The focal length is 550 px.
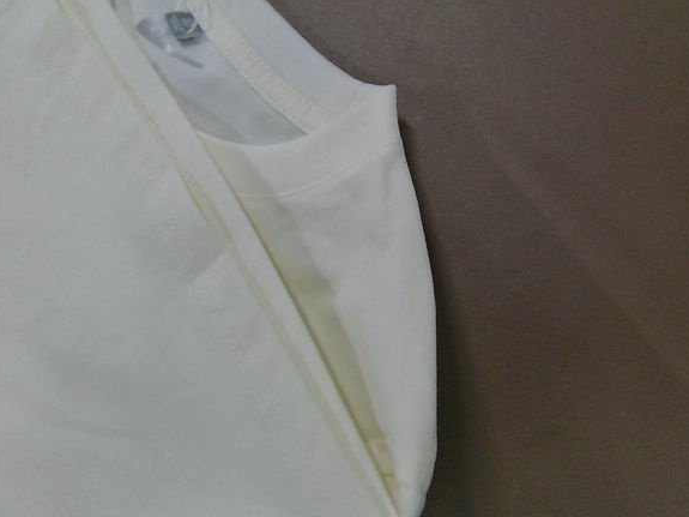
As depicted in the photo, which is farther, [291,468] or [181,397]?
[181,397]

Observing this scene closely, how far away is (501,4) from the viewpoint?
8.22 inches

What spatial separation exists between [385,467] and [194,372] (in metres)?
0.092

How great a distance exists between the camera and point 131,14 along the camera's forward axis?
0.799 ft

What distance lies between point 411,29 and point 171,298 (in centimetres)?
14.6

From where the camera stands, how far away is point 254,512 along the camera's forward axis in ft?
0.686

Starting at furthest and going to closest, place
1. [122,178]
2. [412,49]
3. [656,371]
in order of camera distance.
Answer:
[122,178]
[412,49]
[656,371]

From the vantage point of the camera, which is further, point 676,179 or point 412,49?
point 412,49

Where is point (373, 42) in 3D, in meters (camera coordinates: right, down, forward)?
(0.011, -0.085, 0.220)

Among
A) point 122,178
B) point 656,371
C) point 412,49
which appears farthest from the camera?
point 122,178

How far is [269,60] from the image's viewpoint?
0.230 metres

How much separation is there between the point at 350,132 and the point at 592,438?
5.66 inches

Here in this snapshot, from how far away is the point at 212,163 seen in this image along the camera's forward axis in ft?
0.761

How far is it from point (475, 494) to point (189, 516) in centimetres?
11.3

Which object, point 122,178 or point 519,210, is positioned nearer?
point 519,210

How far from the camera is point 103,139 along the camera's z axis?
0.814 ft

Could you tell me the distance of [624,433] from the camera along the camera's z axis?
19.0 centimetres

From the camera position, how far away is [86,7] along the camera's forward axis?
0.250 metres

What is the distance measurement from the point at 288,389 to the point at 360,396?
32 millimetres

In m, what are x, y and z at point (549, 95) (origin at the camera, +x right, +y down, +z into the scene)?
(0.075, -0.060, 0.203)

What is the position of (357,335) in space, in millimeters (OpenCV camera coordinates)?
(5, 28, 203)

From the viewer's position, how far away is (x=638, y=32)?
0.196m
